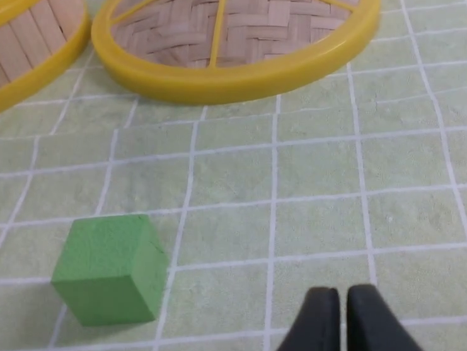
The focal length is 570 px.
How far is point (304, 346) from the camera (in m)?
0.090
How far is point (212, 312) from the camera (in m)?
0.264
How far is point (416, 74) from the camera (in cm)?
38.9
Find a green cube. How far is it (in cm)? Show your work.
Pixel: (110, 273)
Endpoints: (53, 274), (167, 266)
Size in the image = √((167 − 53)² + (274 − 266)²) = 114 px
Real size ≈ 5.1 cm
Depth = focal length × real size / size in the image = 570 × 5.1 / 114 = 25.5 cm
